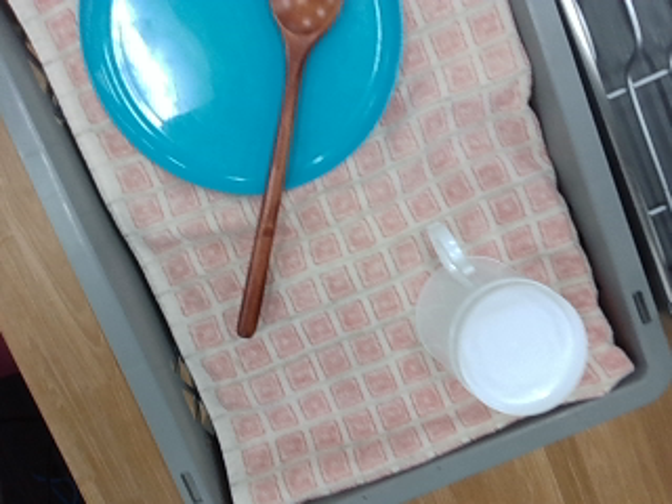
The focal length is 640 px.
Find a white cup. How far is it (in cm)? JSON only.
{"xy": [507, 334], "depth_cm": 31.7}
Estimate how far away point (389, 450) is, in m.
0.385
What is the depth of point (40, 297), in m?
0.474
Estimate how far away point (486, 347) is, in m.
0.316
